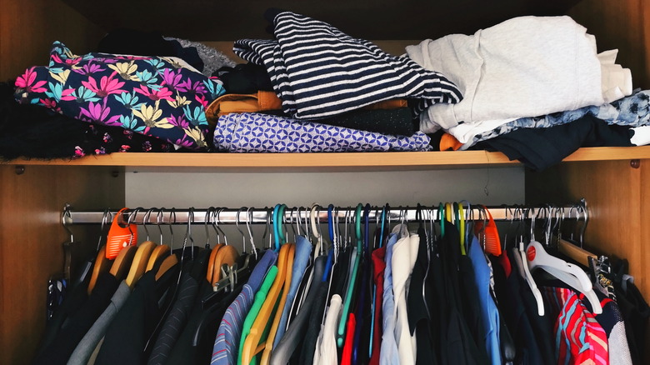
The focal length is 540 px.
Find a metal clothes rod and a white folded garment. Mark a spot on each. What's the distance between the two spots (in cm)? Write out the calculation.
Metal clothes rod: at (304, 216), depth ≈ 99.8 cm
White folded garment: at (517, 72), depth ≈ 82.6 cm
Difference in the image plane ≈ 40.5 cm
Depth difference = 99.8 - 82.6 = 17.2 cm
Distance = √(difference in the image plane² + depth difference²) = √(40.5² + 17.2²) = 44.0 cm
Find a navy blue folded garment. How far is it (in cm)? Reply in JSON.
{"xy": [337, 70], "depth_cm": 79.6}
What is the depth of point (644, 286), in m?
0.868
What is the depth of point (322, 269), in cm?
92.8
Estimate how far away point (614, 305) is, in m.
0.838
